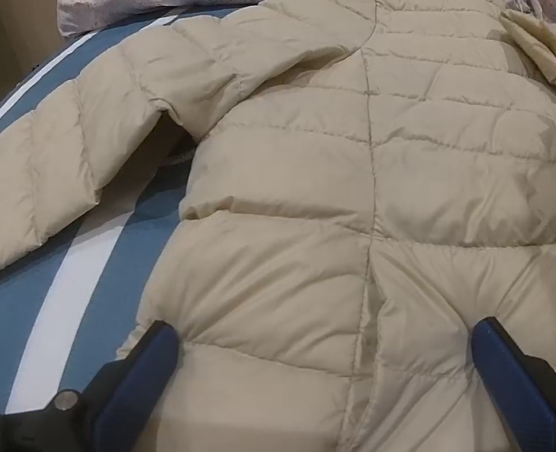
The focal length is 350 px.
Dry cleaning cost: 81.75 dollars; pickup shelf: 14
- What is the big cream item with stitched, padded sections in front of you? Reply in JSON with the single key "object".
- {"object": "jacket"}
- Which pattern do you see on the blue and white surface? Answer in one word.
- Striped
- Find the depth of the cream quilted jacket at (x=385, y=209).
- 118 mm.
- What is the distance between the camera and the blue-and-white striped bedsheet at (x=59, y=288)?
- 142 mm.
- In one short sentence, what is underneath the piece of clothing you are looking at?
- A blue and white fabric is under the clothing.
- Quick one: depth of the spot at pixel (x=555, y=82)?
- 157 mm.
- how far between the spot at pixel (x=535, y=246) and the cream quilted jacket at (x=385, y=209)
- 57 mm.
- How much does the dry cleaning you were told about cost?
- 81.75 dollars
